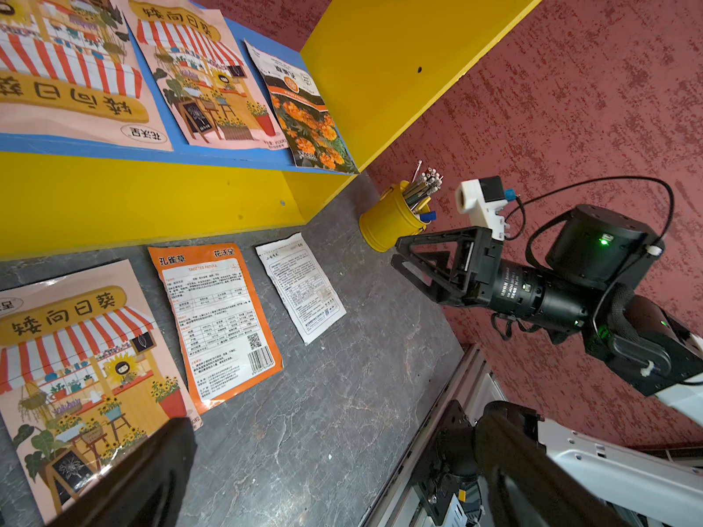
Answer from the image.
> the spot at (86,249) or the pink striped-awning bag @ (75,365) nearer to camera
the pink striped-awning bag @ (75,365)
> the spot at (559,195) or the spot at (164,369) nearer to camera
the spot at (164,369)
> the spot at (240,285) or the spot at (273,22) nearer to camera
the spot at (240,285)
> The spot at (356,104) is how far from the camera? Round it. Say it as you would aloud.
forty-one centimetres
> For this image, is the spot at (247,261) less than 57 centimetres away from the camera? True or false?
true
